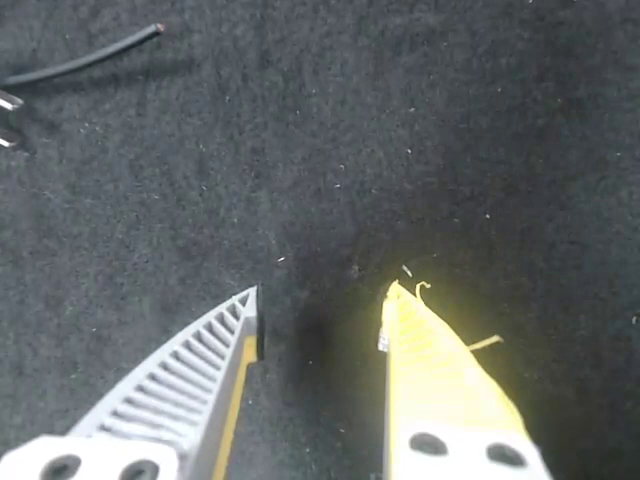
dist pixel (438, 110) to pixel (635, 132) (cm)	6
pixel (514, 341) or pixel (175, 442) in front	pixel (175, 442)
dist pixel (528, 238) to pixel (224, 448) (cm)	11
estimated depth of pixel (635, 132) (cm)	14
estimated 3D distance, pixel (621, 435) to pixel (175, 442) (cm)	13
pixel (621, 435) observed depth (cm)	13
